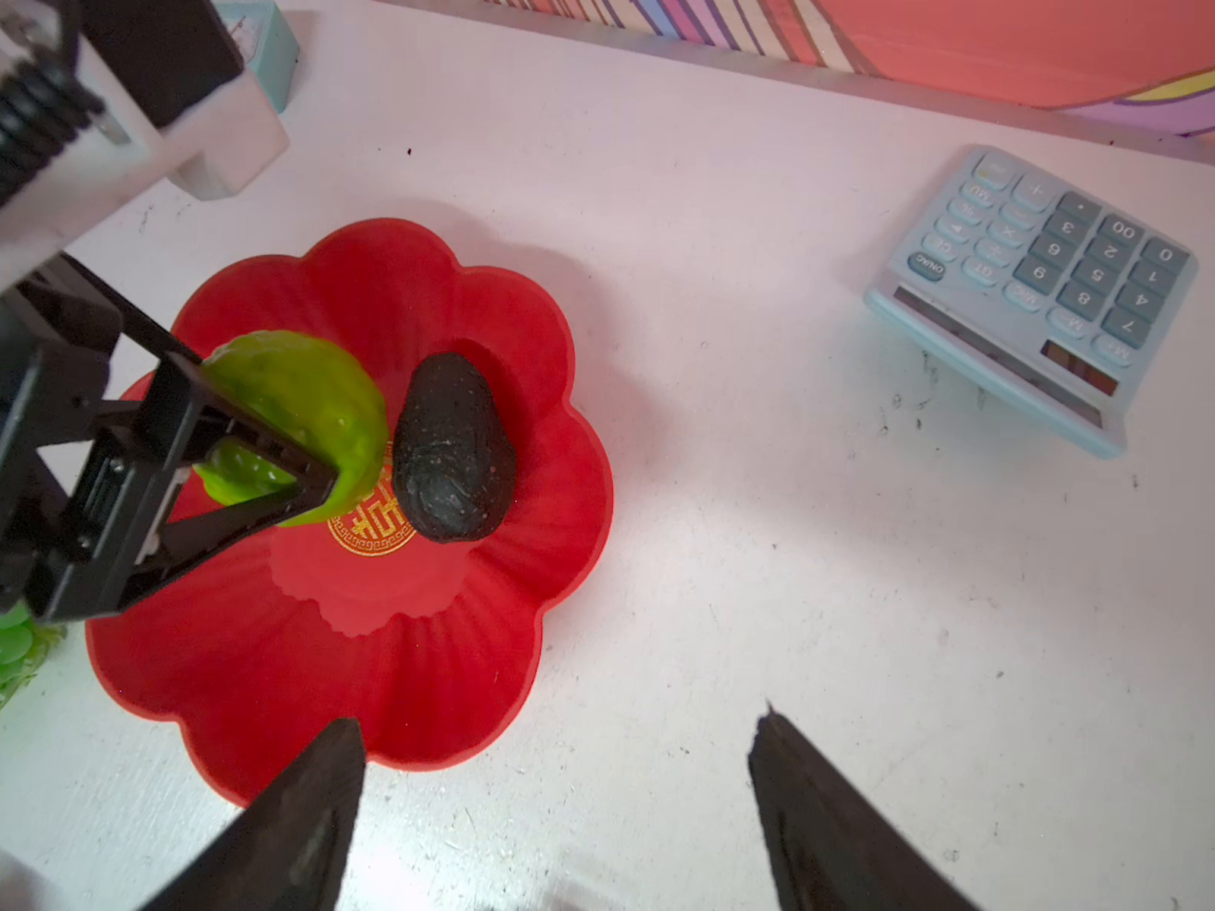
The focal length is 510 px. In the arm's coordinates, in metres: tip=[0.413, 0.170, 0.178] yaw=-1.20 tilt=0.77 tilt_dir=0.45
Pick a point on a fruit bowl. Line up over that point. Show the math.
Fruit bowl: pixel (341, 618)
Going straight down, the gripper lands at: (594, 670)
Offset right in the image ≈ -0.132 m
Offset up in the image ≈ 0.022 m
Image right, in the arm's axes = (cos(yaw), sin(yaw)) = (cos(-1.20), sin(-1.20)) = (0.362, -0.932)
Image up, in the arm's axes = (-sin(yaw), cos(yaw)) = (0.932, 0.362)
Move = offset right * image right + offset up * image up = -0.132 * (0.362, -0.932) + 0.022 * (0.932, 0.362) = (-0.027, 0.131) m
New position = tip + move = (0.413, 0.170) + (-0.027, 0.131) = (0.386, 0.301) m
Distance to move = sqrt((-0.027)^2 + 0.131^2) = 0.134 m
Lined up before moving (within 0.02 m)? 0.134 >= 0.02, so no
